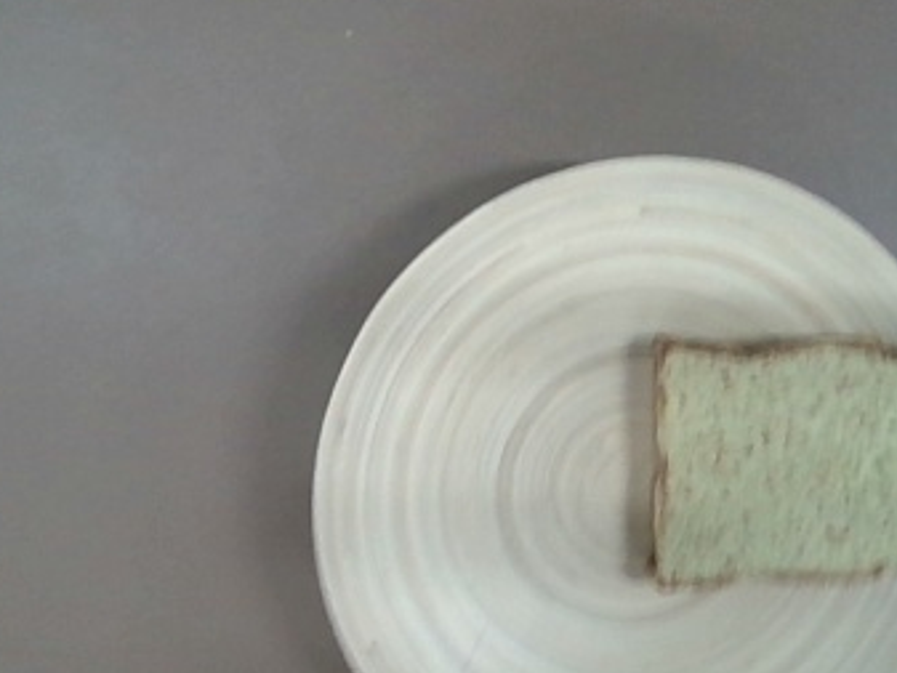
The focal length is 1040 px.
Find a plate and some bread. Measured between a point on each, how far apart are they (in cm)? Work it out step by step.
Plate: at (483, 482), depth ≈ 48.0 cm
Bread: at (818, 458), depth ≈ 46.3 cm
Offset in the image plane ≈ 15.1 cm
Depth offset = 48.0 − 46.3 = 1.7 cm
Distance = √(offset in the image plane² + depth offset²) = √(15.1² + 1.7²) = 15.2 cm
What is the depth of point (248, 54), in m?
0.453
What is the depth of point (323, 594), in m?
0.461
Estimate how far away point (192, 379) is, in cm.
47.5
